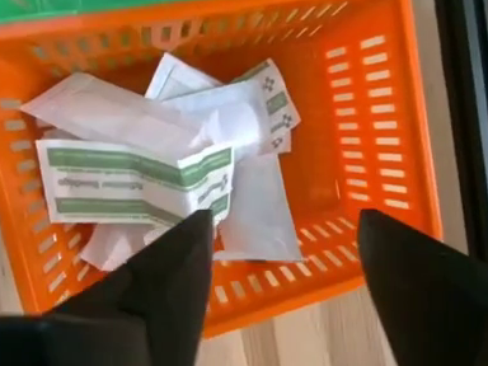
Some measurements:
Printing this photo line by line beginning at the top, would the small white packet at (90, 108) start printing earlier than the white printed packet at (113, 184)?
A. no
B. yes
B
If you were moving the small white packet at (90, 108) instead, would you move it right or left, as the camera sees it, to put it dead centre?
A. left
B. right
B
